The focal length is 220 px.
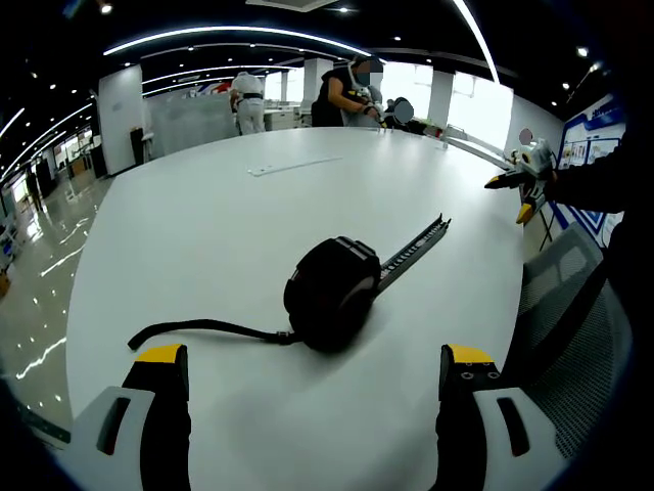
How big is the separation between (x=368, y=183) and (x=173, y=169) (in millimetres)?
636

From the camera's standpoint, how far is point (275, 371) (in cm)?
16.1

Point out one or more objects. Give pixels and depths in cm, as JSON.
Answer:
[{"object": "tape measure", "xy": [331, 293], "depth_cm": 14.2}, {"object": "blade", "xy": [414, 247], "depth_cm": 28.8}]

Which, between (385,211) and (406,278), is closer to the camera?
(406,278)

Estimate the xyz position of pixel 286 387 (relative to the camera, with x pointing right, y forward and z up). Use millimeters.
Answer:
(-30, 151, -113)

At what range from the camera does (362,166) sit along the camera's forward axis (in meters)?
0.616

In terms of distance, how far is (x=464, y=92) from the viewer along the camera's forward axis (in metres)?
3.265

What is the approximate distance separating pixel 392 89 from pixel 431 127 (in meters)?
1.580

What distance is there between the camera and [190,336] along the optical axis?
17.3 centimetres

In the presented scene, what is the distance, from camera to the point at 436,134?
4.121 m

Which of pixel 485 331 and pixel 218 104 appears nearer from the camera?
pixel 485 331

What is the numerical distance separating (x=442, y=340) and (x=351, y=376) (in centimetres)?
11.4

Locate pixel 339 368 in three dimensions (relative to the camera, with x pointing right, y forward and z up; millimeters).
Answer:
(15, 169, -104)

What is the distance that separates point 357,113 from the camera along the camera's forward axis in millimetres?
1351

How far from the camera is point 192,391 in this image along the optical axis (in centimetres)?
13.1

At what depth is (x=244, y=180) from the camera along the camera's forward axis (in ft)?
1.563

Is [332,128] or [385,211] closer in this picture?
[385,211]

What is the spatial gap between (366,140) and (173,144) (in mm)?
981
